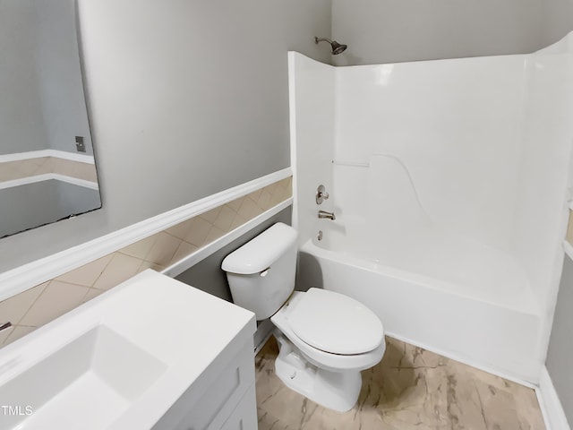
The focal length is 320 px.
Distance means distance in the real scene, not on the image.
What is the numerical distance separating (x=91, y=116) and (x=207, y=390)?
78 cm

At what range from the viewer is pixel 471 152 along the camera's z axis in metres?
1.96

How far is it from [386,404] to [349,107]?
1.82m

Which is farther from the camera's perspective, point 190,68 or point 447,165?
point 447,165

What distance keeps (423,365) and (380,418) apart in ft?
1.37

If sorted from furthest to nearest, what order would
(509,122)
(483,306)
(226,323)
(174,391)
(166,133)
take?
(509,122) → (483,306) → (166,133) → (226,323) → (174,391)

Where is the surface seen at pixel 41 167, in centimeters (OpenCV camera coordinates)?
(-63, -12, 81)

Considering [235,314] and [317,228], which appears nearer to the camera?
[235,314]

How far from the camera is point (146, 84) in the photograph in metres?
0.99

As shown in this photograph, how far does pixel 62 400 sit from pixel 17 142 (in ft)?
2.00

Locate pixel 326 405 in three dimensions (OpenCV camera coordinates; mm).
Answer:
(186, 887, 1472)

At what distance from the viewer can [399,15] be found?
2039mm

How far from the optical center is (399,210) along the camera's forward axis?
2.18 m

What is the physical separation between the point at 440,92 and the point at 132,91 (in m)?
1.77

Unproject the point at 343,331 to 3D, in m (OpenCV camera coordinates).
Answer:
(0.24, 0.50, 1.34)

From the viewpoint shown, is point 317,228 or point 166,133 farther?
point 317,228

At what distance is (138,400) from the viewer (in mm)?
591

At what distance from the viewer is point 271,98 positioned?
159 cm

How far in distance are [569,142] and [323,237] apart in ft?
4.72

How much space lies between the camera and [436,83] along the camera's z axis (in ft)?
6.40

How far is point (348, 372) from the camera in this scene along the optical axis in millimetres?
1359

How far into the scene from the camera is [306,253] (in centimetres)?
195

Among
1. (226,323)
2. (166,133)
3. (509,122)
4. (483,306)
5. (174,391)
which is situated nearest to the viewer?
(174,391)
